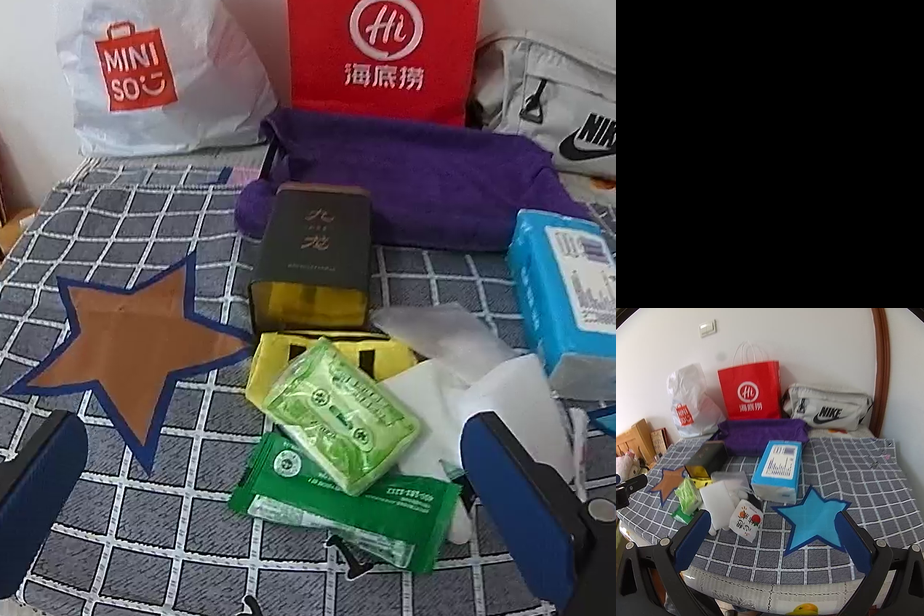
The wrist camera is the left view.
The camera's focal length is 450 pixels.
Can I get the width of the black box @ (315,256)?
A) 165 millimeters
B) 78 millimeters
B

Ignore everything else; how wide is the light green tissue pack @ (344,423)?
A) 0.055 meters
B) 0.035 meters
A

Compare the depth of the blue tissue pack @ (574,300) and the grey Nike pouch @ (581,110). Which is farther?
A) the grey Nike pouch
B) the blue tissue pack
A

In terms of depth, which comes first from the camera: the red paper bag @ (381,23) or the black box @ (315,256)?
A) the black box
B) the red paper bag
A

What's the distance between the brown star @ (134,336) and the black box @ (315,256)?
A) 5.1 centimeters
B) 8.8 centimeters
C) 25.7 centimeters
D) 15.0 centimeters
D

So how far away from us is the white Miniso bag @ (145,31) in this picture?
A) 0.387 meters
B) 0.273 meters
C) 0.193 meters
A

